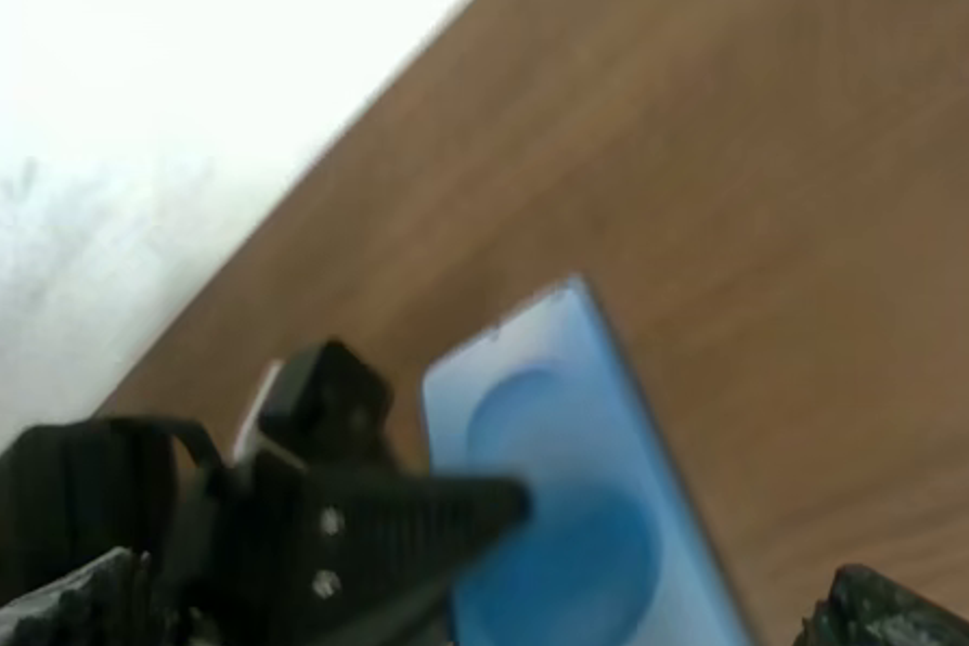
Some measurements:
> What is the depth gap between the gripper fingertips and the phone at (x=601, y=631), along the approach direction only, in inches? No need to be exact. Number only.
2
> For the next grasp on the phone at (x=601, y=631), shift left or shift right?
right
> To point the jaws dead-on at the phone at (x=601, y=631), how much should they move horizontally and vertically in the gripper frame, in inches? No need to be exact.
right by 1 / down by 2
